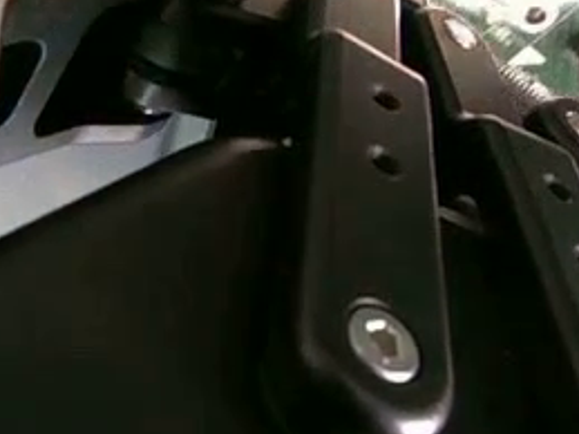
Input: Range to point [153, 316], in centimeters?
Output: I'd say 7.3 centimeters.
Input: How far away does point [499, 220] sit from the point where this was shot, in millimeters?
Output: 102 millimeters, roughly.
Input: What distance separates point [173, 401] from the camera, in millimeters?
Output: 68 millimeters or so.
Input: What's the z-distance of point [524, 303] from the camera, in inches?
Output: Roughly 3.6 inches.
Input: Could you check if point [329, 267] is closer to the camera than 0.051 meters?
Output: no
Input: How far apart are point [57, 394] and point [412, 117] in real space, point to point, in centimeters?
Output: Around 5.3 centimeters, point to point.
